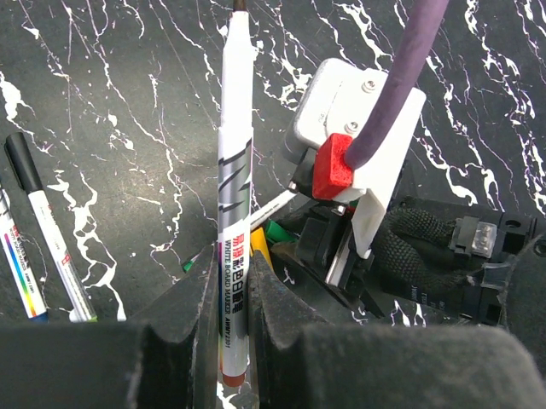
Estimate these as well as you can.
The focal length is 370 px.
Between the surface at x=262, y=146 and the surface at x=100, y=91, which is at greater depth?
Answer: The surface at x=262, y=146
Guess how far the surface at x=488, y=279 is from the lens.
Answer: Around 0.174 meters
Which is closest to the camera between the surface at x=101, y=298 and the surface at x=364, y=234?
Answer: The surface at x=364, y=234
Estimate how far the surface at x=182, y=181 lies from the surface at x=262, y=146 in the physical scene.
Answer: Around 0.075 meters
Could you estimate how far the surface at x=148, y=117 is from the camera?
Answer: Around 0.276 meters
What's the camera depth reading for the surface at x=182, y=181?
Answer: Around 0.280 meters
